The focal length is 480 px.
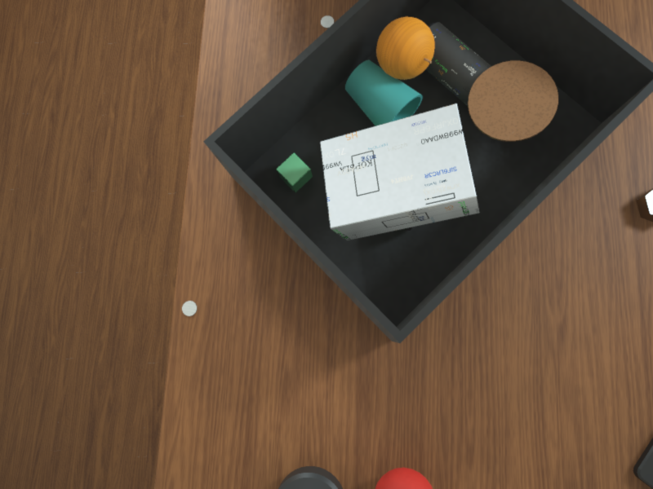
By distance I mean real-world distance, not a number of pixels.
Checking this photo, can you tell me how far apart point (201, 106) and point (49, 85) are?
1069 millimetres

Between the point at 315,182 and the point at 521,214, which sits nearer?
the point at 521,214

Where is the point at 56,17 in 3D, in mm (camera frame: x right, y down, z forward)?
(-839, -707, 1492)

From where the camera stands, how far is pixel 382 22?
60.9 centimetres

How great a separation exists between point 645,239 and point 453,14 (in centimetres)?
38.7

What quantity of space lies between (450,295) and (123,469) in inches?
41.89

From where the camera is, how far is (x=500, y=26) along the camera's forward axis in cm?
63.2

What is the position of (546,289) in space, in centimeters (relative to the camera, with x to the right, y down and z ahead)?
(27.0, 5.6, 58.9)

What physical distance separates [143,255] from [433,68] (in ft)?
3.291

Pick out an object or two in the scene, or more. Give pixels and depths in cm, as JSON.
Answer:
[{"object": "cup", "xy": [381, 94], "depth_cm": 58.0}, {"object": "block", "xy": [294, 172], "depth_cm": 60.2}, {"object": "box", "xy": [398, 175], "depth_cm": 50.4}, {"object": "coaster", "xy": [513, 101], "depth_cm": 56.9}]

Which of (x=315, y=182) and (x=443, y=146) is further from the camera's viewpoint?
(x=315, y=182)

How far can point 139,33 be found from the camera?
146.2cm

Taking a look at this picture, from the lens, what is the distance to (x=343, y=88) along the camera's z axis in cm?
65.2

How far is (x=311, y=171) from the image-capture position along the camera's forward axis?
63.3 centimetres

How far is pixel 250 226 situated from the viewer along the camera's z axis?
0.628m

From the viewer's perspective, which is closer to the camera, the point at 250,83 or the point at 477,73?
the point at 477,73

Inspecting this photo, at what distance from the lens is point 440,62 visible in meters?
0.602

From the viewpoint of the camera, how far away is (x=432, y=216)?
51.7cm
